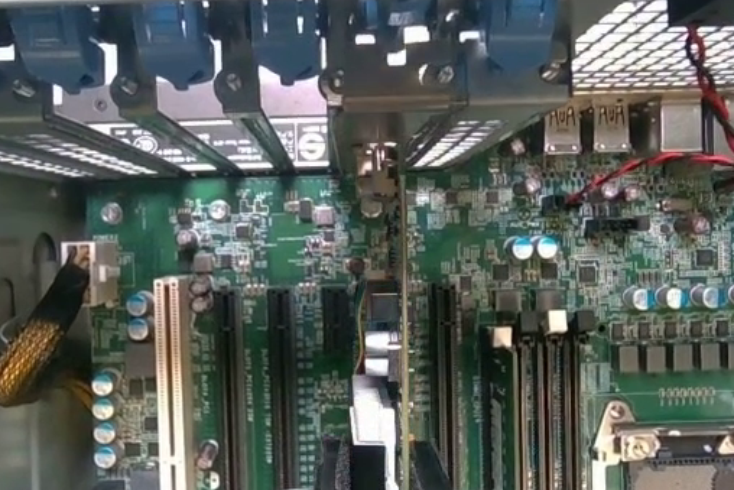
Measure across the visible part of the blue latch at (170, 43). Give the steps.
Physical span ≈ 1.2 cm
Edges: (139, 51), (207, 34)
Span in pixels = √((207 - 139)² + (51 - 34)²) = 70 px
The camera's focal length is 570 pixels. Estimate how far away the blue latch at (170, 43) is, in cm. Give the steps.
Distance = focal length · physical span / span in pixels = 570 · 1.2 / 70 = 9.8 cm
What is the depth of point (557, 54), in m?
0.11
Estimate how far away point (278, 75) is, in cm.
10.4
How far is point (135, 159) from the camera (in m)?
0.17
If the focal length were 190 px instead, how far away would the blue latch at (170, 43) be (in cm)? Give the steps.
Distance = focal length · physical span / span in pixels = 190 · 1.2 / 70 = 3.3 cm
